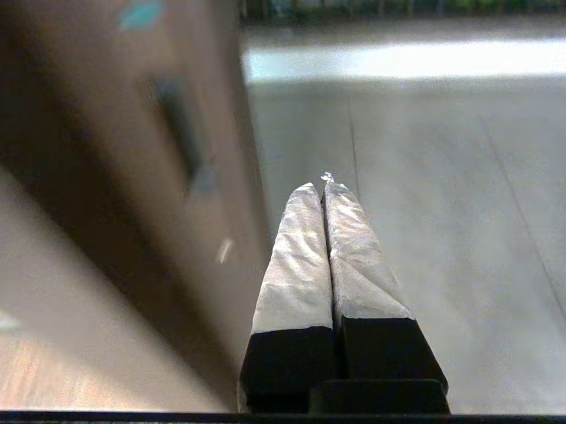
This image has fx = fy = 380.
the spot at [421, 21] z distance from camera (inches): 64.7
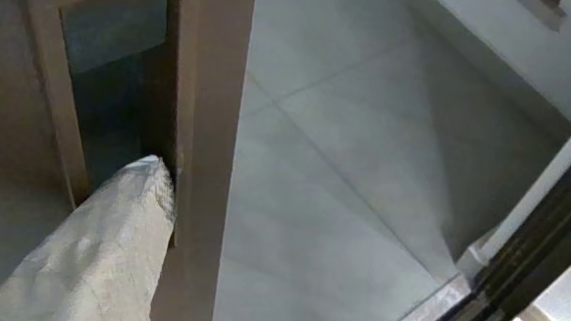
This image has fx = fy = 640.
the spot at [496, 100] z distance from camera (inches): 65.8
